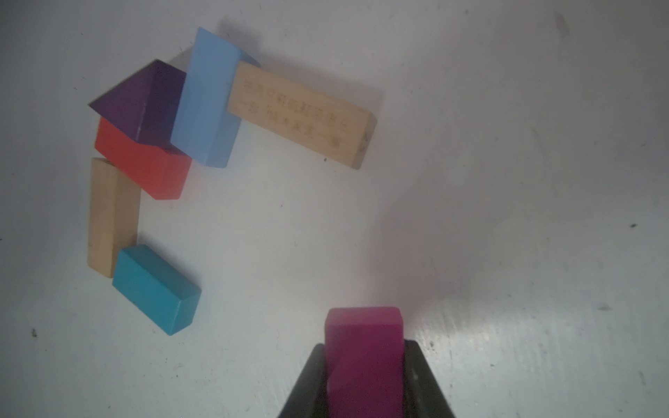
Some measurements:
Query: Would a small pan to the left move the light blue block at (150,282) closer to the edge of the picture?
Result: no
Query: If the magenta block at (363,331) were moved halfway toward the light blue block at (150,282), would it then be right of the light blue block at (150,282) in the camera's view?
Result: yes
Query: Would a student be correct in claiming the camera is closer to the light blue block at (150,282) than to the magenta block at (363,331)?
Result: no
